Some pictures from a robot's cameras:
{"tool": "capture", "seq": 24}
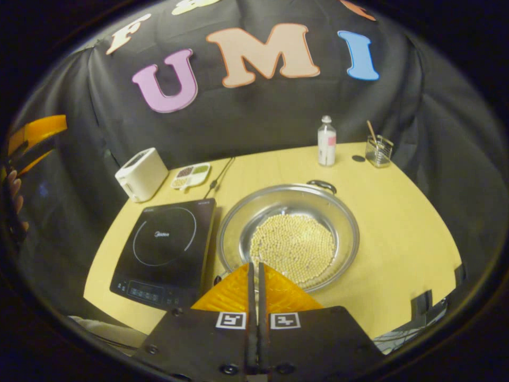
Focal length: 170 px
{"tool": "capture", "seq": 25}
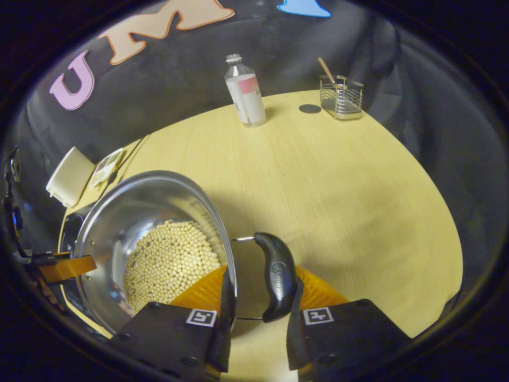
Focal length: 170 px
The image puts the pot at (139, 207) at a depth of 206 mm.
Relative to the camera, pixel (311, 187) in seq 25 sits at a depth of 218 mm.
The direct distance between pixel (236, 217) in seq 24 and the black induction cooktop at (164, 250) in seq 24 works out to 188 mm.
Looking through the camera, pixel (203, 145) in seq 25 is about 328 mm away.
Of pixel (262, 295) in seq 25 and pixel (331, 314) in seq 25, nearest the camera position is pixel (331, 314) in seq 25.
